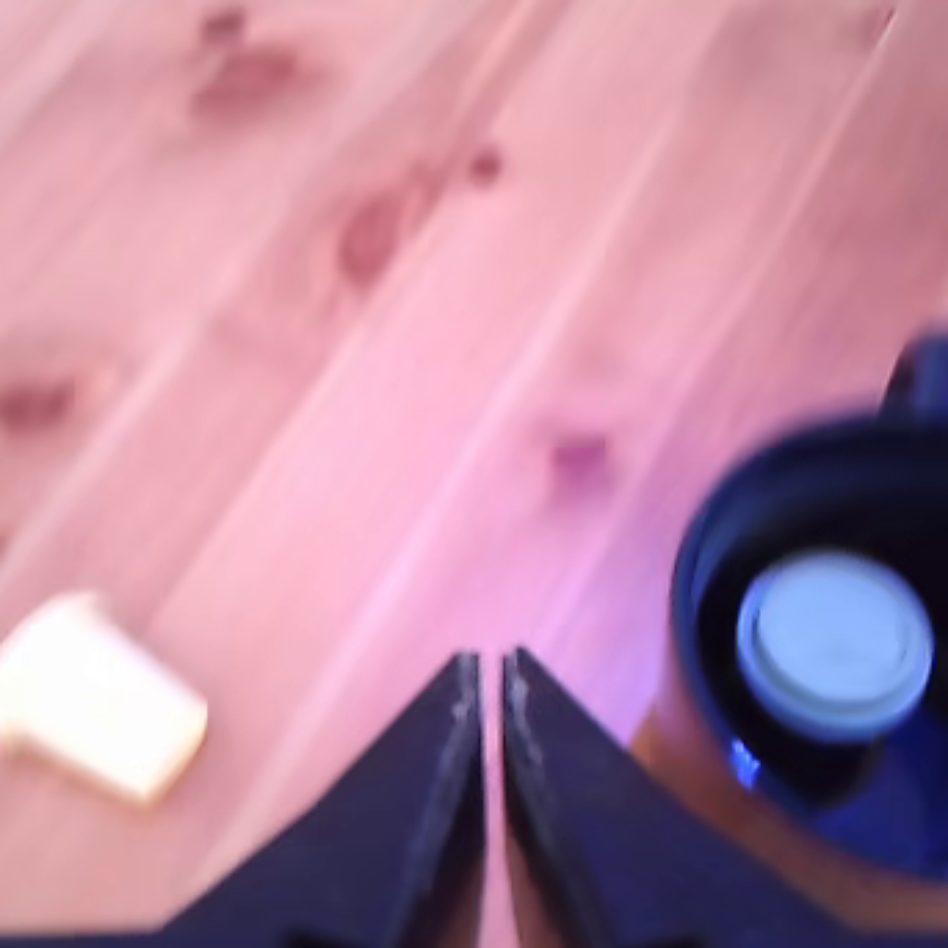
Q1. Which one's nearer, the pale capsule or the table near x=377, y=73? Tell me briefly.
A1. The pale capsule is nearer.

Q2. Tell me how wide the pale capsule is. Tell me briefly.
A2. The pale capsule: about 3.6 cm.

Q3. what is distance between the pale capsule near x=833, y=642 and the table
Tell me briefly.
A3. Estimated: 23.6 cm.

